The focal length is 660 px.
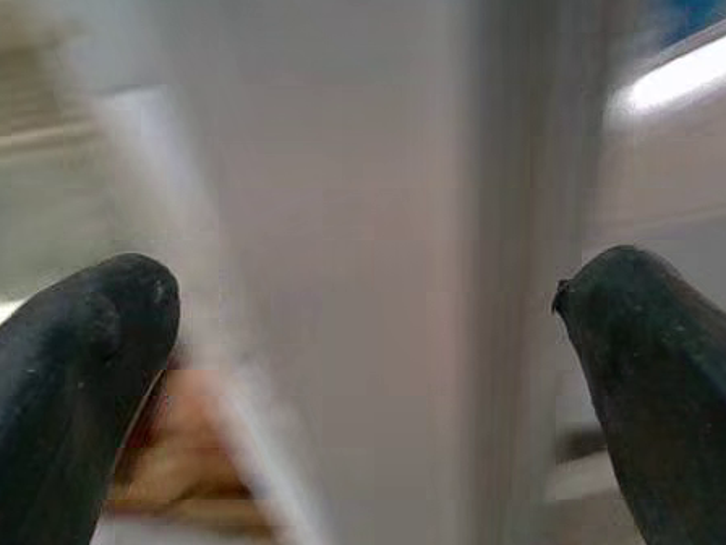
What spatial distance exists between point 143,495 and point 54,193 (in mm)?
440

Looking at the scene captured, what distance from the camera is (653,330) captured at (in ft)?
0.27

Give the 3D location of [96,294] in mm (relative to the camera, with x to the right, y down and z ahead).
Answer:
(-34, 3, 80)

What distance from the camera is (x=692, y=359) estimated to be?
0.07 m

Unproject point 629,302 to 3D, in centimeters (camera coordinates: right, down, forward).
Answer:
(3.5, 0.4, 8.8)

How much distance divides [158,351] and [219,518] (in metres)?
0.84

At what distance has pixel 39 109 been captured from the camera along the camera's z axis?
2.544ft

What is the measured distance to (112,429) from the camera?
0.260 feet

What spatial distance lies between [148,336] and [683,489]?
69 mm

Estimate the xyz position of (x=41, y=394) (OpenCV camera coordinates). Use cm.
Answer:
(-3.2, 1.2, 6.4)

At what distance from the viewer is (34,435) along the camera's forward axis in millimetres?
61

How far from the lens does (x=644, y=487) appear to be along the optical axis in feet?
0.28

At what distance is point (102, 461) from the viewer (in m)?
0.08

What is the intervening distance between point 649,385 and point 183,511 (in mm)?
882

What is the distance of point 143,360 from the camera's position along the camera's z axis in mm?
88

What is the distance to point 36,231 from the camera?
0.82 m
